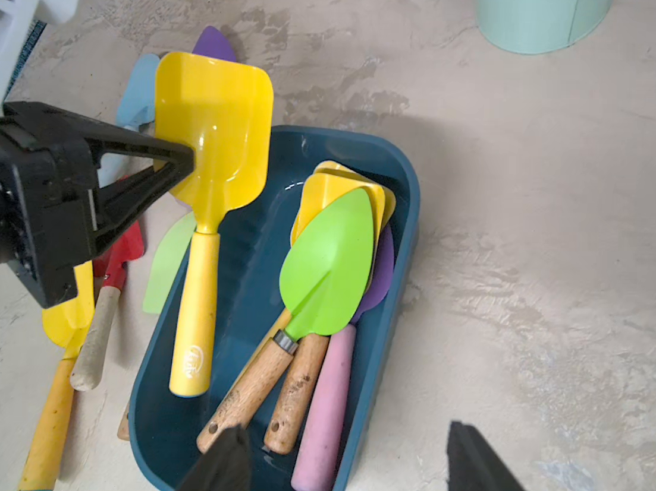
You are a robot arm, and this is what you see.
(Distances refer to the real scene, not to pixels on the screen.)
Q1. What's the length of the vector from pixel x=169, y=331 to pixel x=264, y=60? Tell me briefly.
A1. I get 0.29 m.

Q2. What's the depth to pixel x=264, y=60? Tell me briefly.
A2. About 0.44 m.

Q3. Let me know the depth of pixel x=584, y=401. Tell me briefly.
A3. Somewhere near 0.25 m.

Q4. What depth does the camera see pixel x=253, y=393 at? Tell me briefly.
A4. Roughly 0.28 m from the viewpoint.

